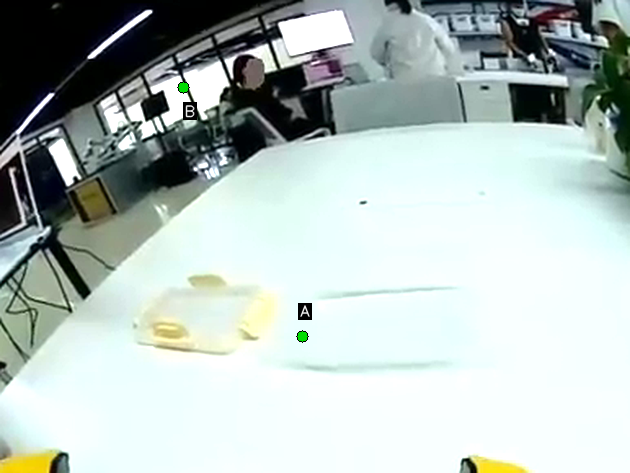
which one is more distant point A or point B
Point B
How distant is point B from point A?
About 6058 mm
